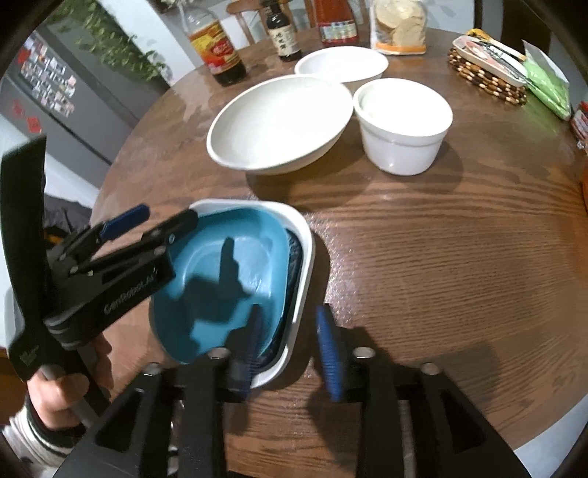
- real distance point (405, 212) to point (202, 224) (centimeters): 17.6
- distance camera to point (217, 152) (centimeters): 18.2
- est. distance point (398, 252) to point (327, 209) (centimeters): 7.0
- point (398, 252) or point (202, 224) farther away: point (202, 224)
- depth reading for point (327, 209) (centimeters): 19.1
